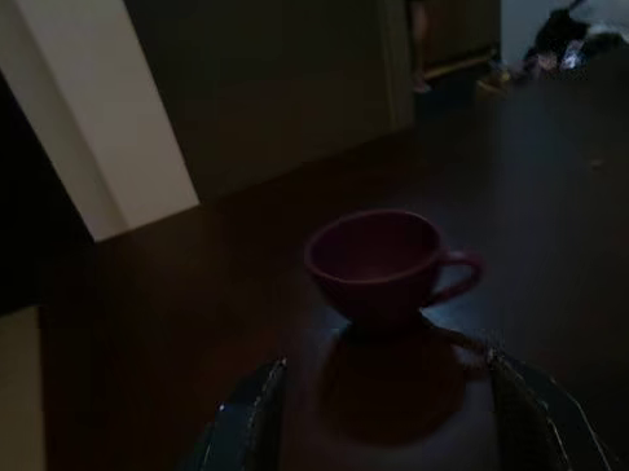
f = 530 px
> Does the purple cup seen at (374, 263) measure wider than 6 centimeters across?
yes
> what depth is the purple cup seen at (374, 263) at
38.6 centimeters
